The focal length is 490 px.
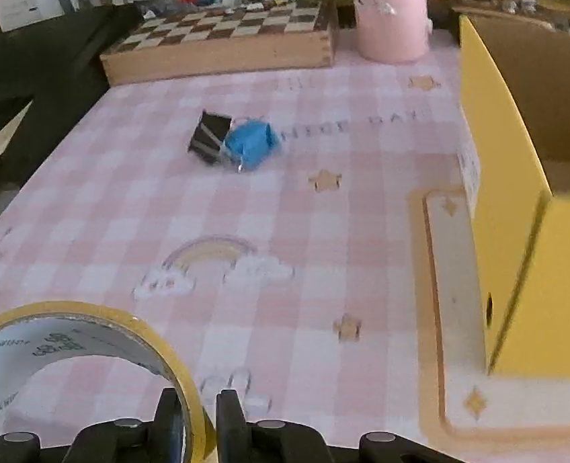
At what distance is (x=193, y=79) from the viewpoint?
580mm

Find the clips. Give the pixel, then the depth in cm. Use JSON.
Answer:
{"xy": [230, 142], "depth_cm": 41.3}

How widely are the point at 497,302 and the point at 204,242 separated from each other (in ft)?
0.67

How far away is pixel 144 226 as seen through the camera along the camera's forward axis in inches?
14.80

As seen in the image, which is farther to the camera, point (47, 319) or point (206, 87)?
point (206, 87)

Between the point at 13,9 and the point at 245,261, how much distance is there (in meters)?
0.80

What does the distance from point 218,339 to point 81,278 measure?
0.12 metres

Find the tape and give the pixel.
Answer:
(72, 365)

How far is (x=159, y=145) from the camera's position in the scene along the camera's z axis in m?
0.47

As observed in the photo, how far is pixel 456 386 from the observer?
0.25 m

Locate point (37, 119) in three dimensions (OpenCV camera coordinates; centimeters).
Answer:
(-28.7, -14.0, 53.5)

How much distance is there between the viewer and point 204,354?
280 mm

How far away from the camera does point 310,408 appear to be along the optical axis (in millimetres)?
247

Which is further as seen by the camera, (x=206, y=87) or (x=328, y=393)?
(x=206, y=87)

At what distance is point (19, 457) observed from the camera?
0.229 ft

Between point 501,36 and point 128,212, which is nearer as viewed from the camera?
point 501,36

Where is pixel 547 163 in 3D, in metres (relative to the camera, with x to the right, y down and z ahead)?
(0.224, -0.061, 0.382)

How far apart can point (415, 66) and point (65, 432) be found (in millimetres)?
499

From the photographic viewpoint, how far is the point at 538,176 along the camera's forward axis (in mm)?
178
